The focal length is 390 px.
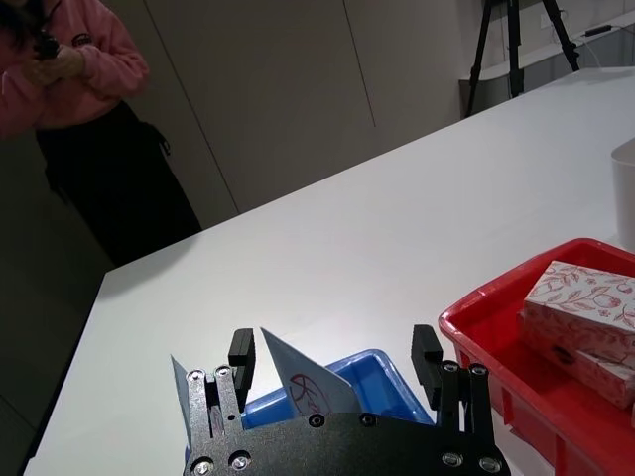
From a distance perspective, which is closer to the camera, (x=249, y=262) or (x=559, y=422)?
(x=559, y=422)

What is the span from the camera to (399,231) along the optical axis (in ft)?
2.03

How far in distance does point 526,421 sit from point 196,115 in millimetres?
1704

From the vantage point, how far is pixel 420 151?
841 millimetres

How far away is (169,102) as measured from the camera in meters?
1.63

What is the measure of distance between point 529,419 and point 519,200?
0.40 meters

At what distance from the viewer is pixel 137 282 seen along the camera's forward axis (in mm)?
743

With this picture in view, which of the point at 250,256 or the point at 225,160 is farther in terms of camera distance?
the point at 225,160

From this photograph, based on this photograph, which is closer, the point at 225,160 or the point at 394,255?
the point at 394,255

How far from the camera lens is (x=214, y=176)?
6.051 ft

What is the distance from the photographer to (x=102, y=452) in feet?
1.43

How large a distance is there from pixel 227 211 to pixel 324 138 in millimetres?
617

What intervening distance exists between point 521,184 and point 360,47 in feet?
4.86

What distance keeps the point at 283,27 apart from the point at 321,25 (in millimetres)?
184

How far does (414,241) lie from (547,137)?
1.285 ft

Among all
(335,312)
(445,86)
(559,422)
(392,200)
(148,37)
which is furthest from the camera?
(445,86)

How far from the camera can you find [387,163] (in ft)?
2.76

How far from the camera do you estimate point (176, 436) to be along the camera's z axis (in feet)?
1.40

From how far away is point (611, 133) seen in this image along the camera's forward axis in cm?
69.0

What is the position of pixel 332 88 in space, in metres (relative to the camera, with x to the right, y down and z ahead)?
(0.076, -0.747, 1.889)

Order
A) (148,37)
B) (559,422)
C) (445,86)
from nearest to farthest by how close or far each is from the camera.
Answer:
(559,422)
(148,37)
(445,86)

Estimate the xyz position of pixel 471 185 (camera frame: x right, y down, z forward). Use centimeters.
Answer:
(26.8, -9.8, 67.3)

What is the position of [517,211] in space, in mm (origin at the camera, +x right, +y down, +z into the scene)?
(296, -45, 572)
